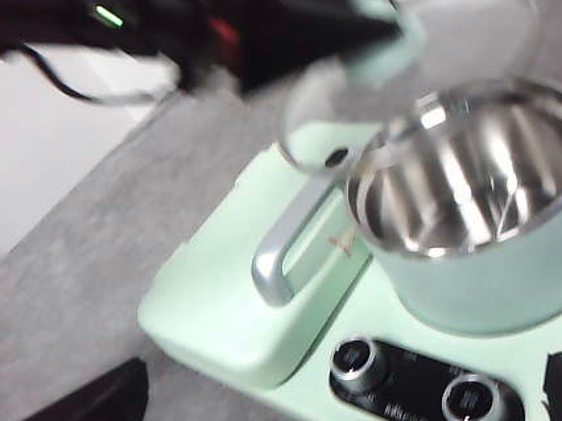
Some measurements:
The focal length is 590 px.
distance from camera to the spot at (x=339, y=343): 39.5cm
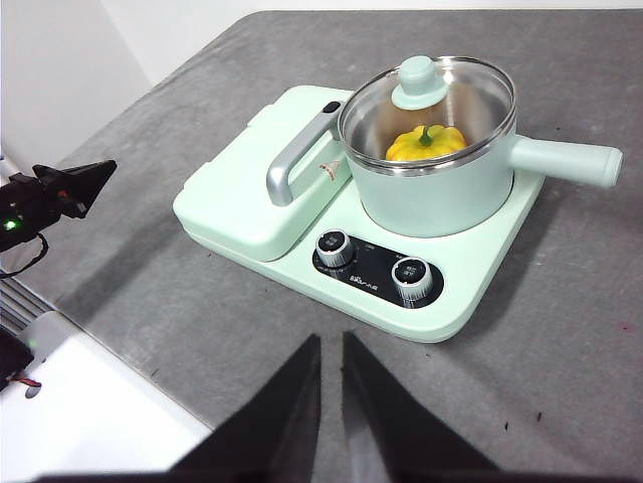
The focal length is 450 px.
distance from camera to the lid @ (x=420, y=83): 38.2cm
